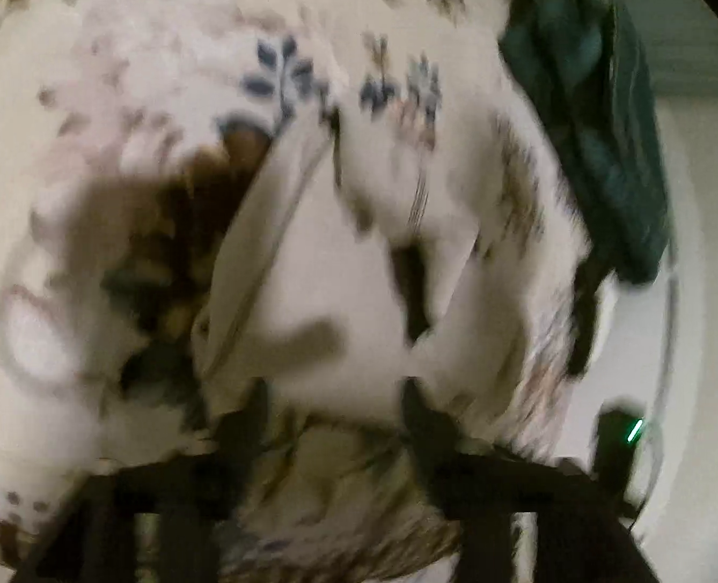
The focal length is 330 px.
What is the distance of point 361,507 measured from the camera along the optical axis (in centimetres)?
23.4

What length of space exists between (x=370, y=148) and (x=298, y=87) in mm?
70

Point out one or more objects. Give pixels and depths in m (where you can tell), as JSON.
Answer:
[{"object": "flowered bedspread", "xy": [8, 111]}, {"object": "small white garment", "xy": [331, 278], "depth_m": 0.201}, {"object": "dark green blanket", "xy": [600, 138]}]

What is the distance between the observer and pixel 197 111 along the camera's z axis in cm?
14.3

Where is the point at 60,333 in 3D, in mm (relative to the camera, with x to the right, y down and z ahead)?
(-139, 20, 104)

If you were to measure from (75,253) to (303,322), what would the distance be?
0.131 meters

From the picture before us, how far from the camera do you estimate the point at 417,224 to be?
25.6 cm

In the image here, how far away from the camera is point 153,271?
13.7 cm

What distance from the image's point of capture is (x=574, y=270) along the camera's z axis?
65.5 cm

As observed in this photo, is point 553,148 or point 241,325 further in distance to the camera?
point 553,148

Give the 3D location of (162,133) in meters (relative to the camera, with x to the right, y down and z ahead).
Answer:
(-0.100, -0.083, 0.132)

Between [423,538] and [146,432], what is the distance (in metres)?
0.343

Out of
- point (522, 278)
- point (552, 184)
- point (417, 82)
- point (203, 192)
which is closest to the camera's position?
point (203, 192)

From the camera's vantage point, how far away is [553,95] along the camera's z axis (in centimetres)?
42.5

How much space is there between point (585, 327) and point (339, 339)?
71.9 cm

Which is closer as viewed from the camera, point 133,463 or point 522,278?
point 133,463

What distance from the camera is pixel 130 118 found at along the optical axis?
0.118 meters

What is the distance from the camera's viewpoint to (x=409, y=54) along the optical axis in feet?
0.848
